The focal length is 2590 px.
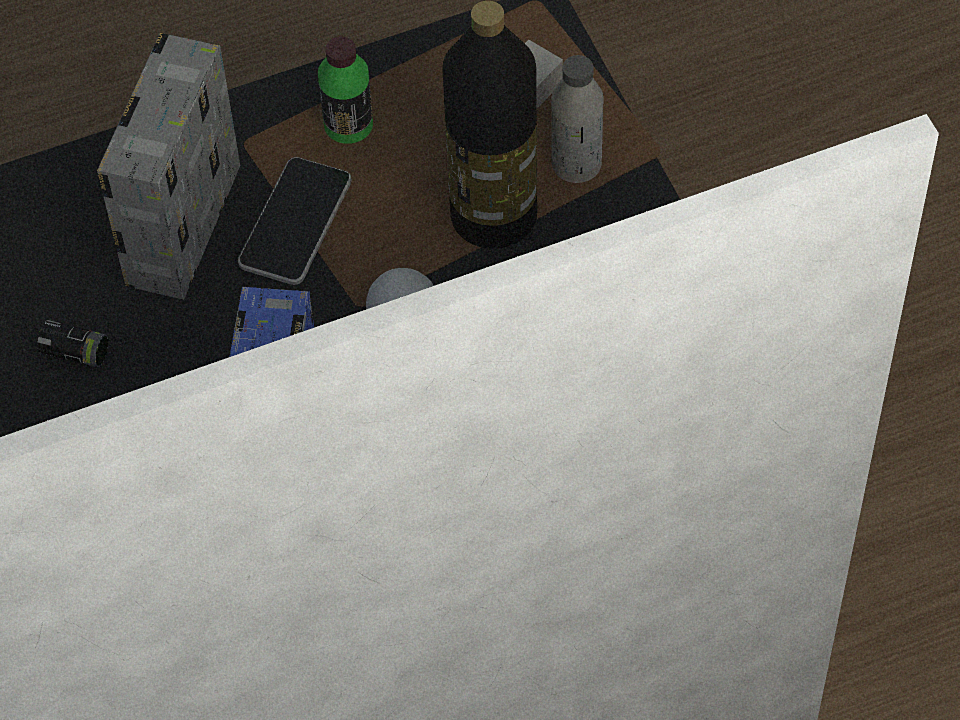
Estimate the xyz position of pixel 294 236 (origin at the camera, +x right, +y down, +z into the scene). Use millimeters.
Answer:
(-186, -124, 2602)

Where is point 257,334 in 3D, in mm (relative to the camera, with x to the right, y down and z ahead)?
(-197, -23, 2301)

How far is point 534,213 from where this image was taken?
8.518 feet

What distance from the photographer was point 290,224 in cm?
261.0

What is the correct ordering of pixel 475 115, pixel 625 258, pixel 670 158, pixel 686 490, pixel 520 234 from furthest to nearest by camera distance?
pixel 670 158 > pixel 520 234 > pixel 475 115 > pixel 686 490 > pixel 625 258

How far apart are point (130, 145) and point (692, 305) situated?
2.187ft

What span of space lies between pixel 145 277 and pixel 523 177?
0.387 meters

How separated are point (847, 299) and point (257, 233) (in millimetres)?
726

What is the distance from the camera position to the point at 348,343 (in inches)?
73.65

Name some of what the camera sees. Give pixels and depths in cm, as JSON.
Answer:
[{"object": "bottle", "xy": [491, 131], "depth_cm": 243.7}]

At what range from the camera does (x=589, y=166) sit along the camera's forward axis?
262.2 centimetres

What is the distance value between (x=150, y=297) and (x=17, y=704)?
0.582 metres

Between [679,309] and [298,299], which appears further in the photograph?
[298,299]

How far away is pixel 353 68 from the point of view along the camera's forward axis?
259.4 centimetres

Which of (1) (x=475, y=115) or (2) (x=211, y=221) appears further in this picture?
(2) (x=211, y=221)

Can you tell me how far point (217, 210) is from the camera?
2619mm

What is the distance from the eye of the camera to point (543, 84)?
2.672 m

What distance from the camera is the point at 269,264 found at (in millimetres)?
2585
